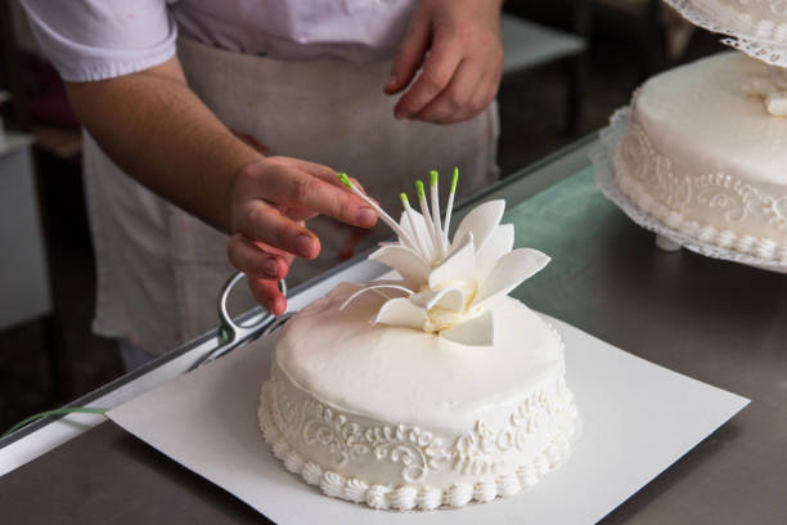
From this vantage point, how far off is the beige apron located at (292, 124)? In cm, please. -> 142.3 centimeters, roughly.
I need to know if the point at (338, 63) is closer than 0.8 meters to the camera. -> No
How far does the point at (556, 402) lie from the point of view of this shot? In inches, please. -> Its depth is about 39.4 inches.
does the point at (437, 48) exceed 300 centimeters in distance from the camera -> No
